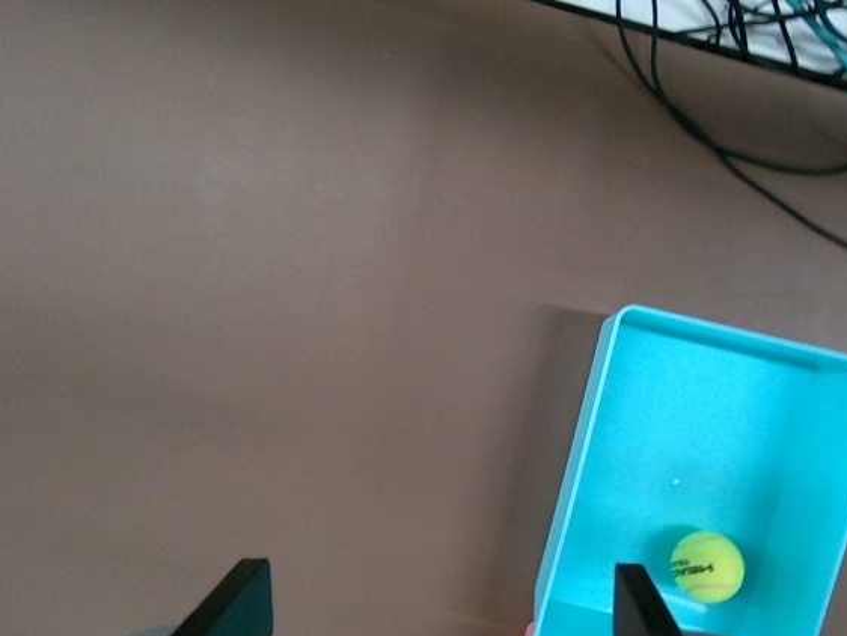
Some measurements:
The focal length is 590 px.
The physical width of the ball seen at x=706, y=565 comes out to 6.7 centimetres.
